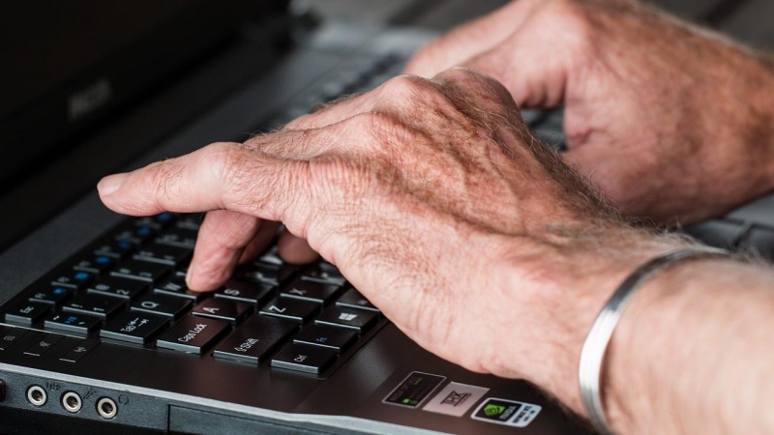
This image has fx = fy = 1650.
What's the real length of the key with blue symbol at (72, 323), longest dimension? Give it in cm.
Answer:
~1.7 cm
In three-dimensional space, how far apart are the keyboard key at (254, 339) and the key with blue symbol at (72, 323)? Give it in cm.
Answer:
~5.9 cm
